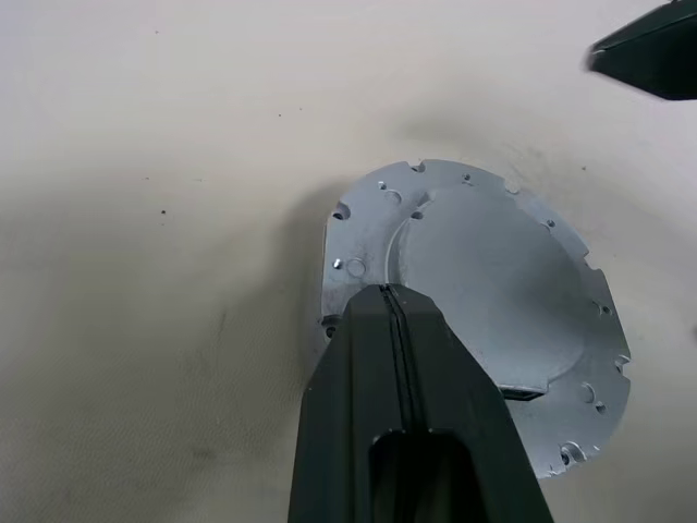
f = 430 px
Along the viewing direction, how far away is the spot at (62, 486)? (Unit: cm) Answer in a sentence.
The depth is 9.5 cm.
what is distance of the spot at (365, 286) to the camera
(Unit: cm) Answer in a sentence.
The spot at (365, 286) sits about 11.1 cm away.
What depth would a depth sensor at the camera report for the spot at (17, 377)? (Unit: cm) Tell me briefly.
Around 10.2 cm.
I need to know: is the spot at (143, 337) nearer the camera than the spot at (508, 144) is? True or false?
true
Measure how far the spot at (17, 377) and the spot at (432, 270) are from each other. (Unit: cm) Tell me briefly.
roughly 10.6 cm
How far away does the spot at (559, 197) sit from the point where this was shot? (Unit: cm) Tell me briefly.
About 18.8 cm from the camera.
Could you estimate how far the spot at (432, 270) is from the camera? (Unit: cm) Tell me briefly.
11.5 cm, roughly.
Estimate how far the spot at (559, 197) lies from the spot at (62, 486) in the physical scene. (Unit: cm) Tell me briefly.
Roughly 19.9 cm.
